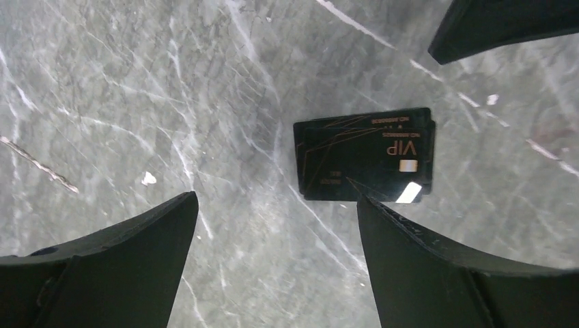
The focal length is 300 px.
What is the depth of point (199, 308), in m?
0.255
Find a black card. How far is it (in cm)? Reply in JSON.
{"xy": [360, 160], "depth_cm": 21.3}
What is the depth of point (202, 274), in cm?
24.8
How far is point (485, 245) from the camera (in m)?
0.218
